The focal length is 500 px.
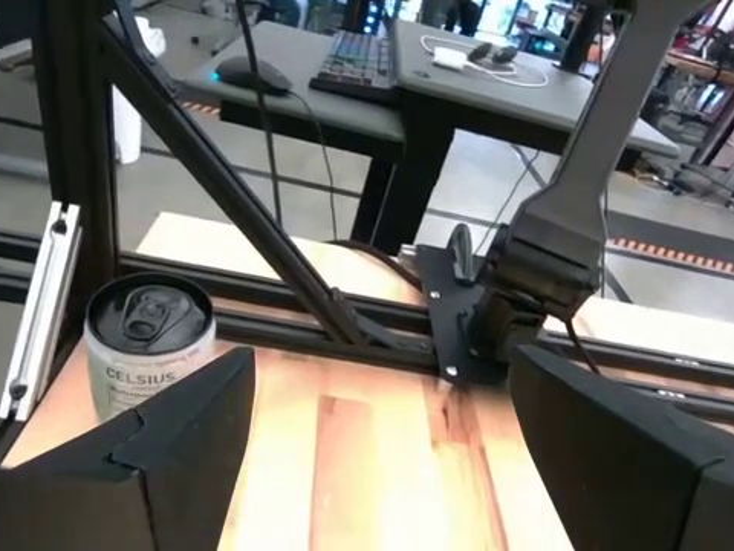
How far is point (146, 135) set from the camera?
2.355 meters

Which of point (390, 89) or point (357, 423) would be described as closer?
point (357, 423)

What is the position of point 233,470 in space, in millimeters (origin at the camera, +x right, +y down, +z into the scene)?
(-24, 36, 88)

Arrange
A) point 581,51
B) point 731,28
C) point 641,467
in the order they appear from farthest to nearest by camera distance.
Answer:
point 731,28 > point 581,51 > point 641,467

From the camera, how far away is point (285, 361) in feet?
1.385

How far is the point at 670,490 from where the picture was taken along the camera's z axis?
0.065 metres

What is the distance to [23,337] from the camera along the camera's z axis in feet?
1.070

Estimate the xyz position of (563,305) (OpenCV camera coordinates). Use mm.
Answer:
(159, 24, 408)

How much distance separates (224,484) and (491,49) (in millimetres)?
1039

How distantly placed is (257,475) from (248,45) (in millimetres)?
335

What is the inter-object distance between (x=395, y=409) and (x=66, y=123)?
31.9 centimetres

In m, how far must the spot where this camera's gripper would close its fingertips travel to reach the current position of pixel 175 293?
0.160

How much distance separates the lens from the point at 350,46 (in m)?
1.032

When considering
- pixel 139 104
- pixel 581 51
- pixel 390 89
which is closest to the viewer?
pixel 139 104

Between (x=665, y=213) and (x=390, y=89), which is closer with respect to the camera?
(x=390, y=89)

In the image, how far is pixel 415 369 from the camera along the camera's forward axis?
449mm

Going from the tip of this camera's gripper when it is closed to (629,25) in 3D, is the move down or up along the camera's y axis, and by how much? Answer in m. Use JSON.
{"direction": "up", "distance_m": 0.190}

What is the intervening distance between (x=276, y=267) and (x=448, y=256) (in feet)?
0.866

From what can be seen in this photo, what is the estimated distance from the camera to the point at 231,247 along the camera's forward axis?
20.90 inches

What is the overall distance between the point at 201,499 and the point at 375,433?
1.076 feet

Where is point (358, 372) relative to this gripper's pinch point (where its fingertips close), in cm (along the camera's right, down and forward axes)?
(-1.3, 6.6, 32.4)

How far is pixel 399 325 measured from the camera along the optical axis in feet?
1.595

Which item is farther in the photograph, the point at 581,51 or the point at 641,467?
the point at 581,51

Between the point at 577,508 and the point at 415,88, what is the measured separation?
730 mm

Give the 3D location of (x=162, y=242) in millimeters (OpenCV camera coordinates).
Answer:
(-213, -34, 504)

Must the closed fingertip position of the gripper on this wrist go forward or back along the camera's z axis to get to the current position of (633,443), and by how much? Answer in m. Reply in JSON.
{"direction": "back", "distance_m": 0.039}

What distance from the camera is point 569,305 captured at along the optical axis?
40.7 centimetres
